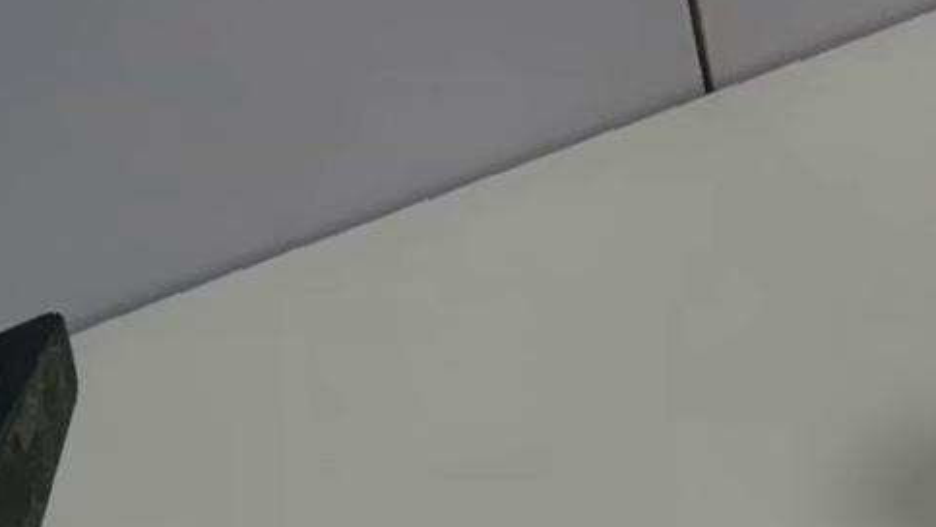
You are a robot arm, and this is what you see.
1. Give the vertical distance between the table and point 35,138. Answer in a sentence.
It's 10.5 cm up.
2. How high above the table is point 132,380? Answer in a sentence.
Its height is 0.0 cm.
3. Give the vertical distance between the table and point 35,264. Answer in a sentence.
It's 4.4 cm up.
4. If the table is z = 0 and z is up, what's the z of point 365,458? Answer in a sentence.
Its height is 0.0 cm.
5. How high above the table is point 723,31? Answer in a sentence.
Its height is 2.6 cm.
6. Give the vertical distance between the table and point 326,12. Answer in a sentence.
Its height is 10.9 cm.
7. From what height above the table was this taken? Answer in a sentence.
The camera is at 37.0 cm.
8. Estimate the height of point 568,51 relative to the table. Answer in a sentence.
Its height is 4.6 cm.
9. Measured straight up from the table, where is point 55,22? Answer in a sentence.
Its height is 14.9 cm.
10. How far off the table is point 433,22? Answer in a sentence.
It's 8.5 cm up.
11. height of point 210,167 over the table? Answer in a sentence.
It's 5.9 cm up.
